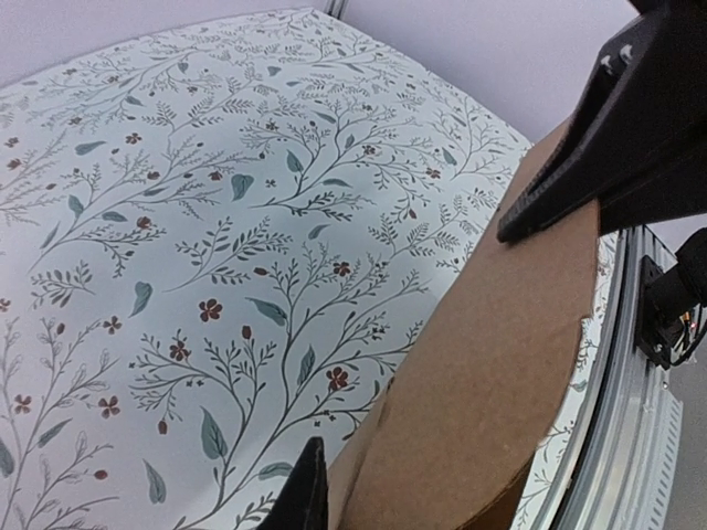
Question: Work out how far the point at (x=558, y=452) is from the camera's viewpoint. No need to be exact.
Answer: 24 cm

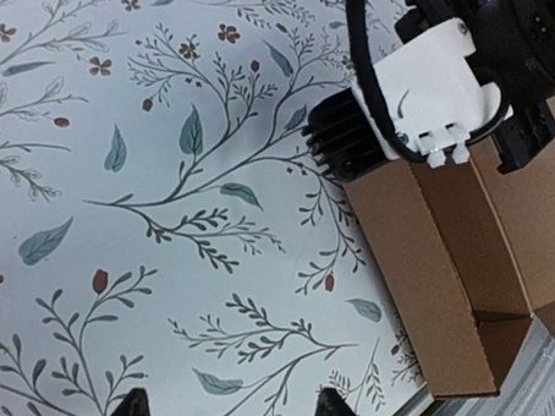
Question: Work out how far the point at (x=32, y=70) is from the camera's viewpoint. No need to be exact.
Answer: 19 cm

